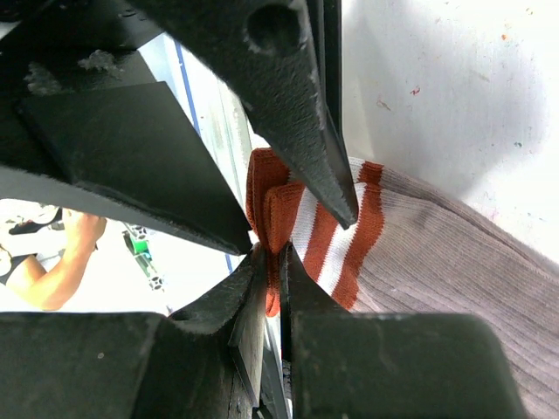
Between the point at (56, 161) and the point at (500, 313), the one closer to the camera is the point at (56, 161).
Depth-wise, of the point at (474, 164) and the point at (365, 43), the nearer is the point at (474, 164).
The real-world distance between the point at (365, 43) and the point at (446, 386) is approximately 12.4 cm.
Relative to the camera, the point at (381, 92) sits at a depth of 12.7 cm.
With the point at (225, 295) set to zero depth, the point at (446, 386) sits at -5.9 cm.
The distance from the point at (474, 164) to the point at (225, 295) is 8.4 cm.
